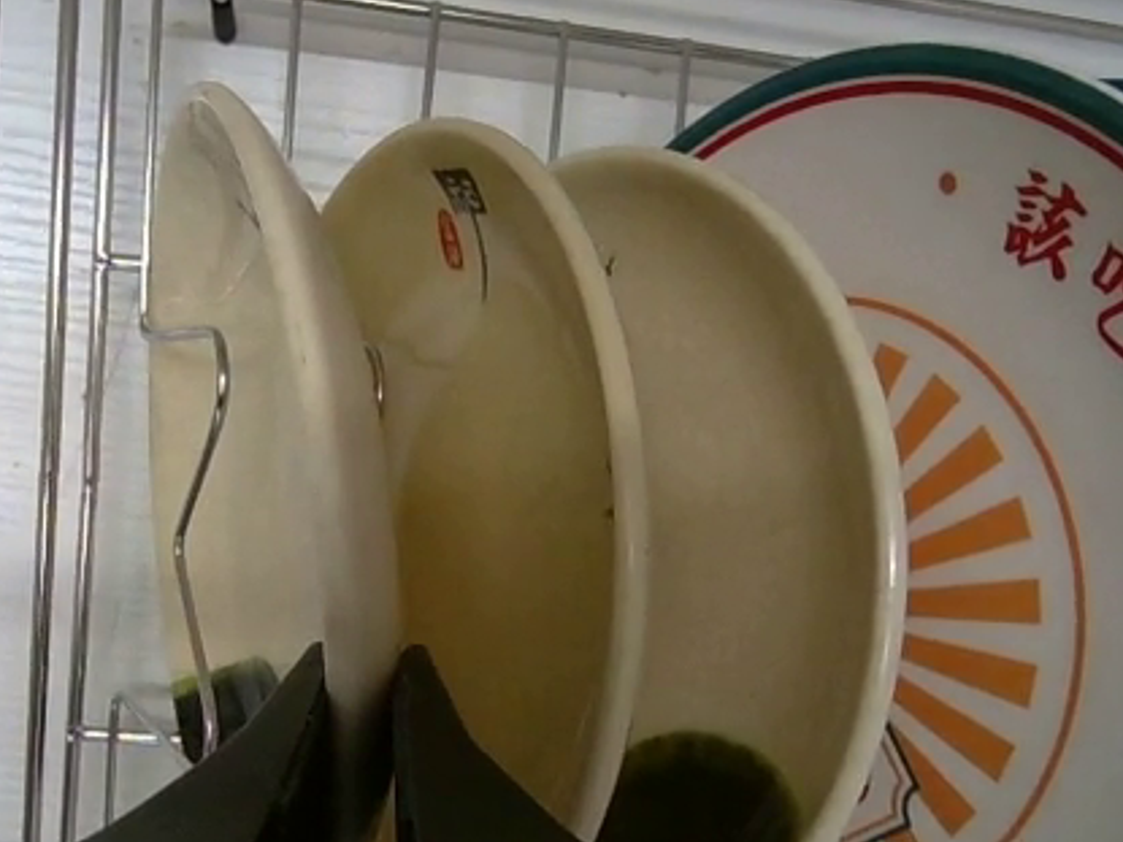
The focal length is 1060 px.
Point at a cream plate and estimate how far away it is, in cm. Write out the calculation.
Pixel: (777, 550)
Opposite edges: (706, 169), (788, 784)
Span in the image = sqrt((788 - 706)^2 + (784 - 169)^2) = 620 px
True span: about 9.4 cm
Depth = focal length * true span / span in the image = 1060 * 9.4 / 620 = 16.1 cm
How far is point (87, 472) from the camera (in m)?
0.265
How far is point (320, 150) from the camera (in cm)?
25.9
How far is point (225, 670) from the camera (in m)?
0.189
